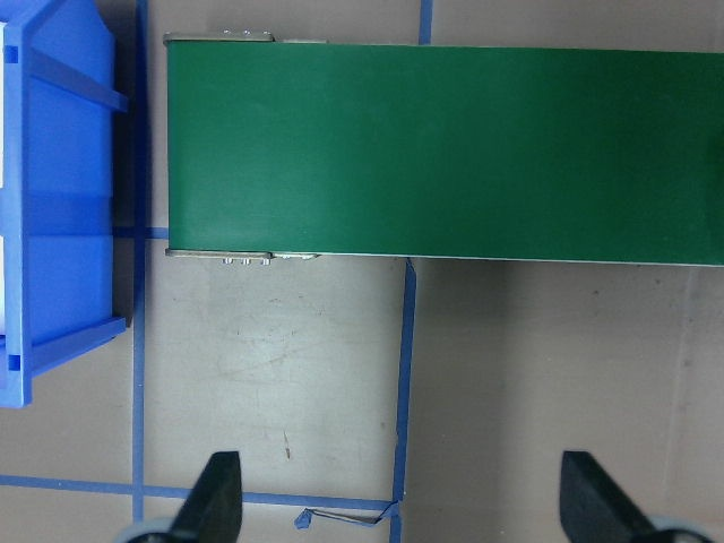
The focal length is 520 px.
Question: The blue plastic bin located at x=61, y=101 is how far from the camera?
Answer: About 36.7 cm.

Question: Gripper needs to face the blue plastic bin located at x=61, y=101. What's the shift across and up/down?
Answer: Just 22.7 cm to the left and 15.4 cm up.

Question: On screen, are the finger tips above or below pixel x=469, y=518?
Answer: The finger tips appear above pixel x=469, y=518 in the camera image.

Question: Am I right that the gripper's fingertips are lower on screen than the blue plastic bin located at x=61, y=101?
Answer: Yes.

